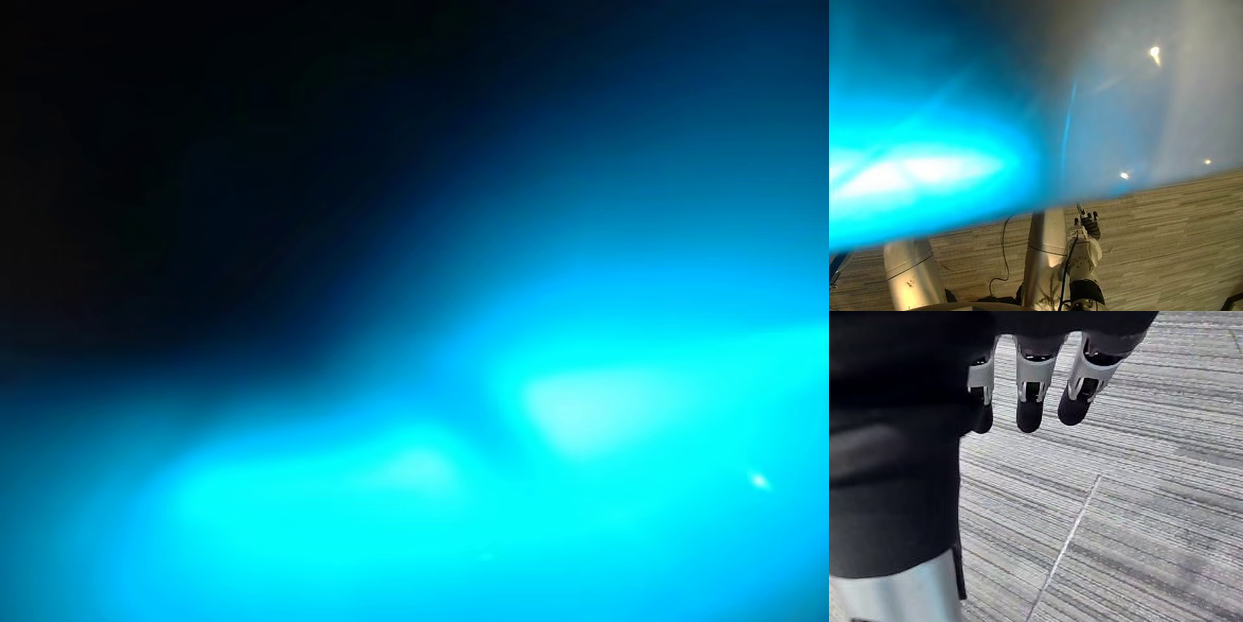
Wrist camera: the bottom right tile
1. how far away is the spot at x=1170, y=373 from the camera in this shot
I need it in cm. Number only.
55.0
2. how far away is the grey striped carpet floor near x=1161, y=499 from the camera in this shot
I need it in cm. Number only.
47.1
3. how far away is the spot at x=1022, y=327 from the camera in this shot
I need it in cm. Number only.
8.5
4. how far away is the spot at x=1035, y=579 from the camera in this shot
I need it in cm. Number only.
47.1
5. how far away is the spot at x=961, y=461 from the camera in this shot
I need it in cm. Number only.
61.7
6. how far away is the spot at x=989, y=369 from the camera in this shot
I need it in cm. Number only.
13.5
